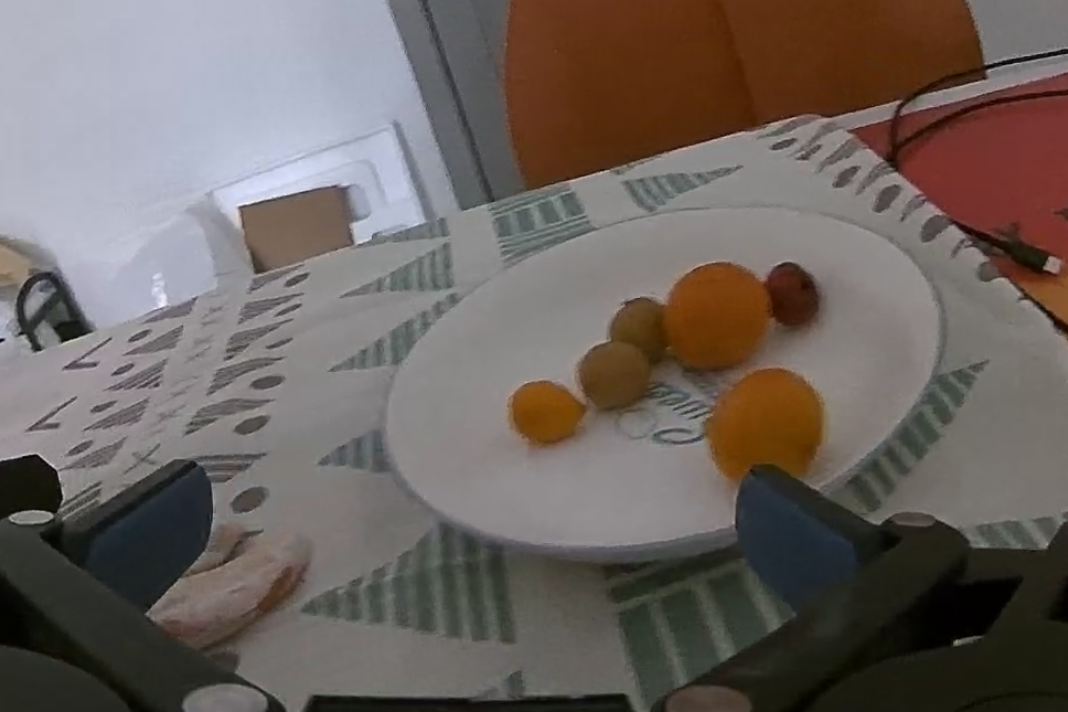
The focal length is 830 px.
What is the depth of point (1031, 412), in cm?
23.1
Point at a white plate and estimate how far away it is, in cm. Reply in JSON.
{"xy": [877, 316], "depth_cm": 28.2}
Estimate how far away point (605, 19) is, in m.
0.76
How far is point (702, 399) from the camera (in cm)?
30.9
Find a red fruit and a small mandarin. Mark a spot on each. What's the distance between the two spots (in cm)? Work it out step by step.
Red fruit: at (794, 294), depth ≈ 31.4 cm
Small mandarin: at (546, 412), depth ≈ 30.8 cm
Difference across the image ≈ 11.0 cm
Depth difference = 31.4 - 30.8 = 0.6 cm
Distance = sqrt(difference across the image^2 + depth difference^2) = sqrt(11.0^2 + 0.6^2) = 11.0 cm
